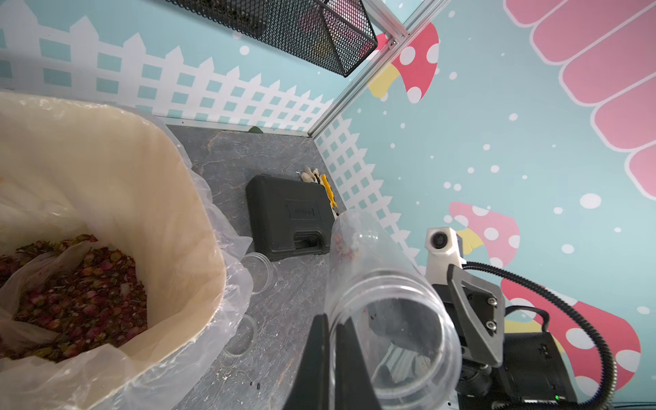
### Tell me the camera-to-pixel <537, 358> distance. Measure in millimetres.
Around 233 mm

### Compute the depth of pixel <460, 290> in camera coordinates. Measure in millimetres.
Around 186 mm

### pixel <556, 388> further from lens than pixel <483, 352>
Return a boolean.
True

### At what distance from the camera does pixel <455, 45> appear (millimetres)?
Around 607 mm

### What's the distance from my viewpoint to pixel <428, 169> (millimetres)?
Around 690 mm

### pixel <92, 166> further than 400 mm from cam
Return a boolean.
False

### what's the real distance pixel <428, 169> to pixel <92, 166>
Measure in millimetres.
Around 706 mm

